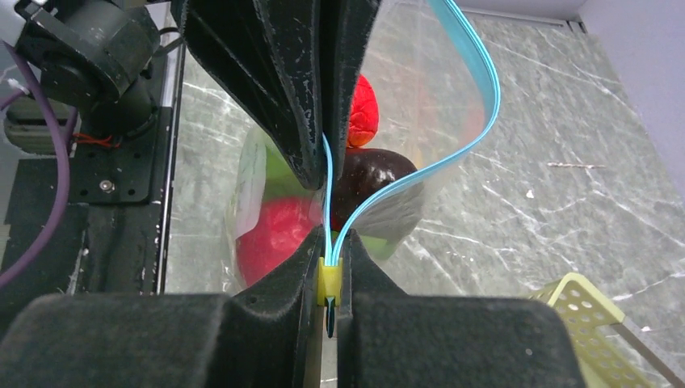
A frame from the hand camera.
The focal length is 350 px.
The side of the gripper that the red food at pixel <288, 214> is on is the left.
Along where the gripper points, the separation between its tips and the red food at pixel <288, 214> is 5 centimeters.
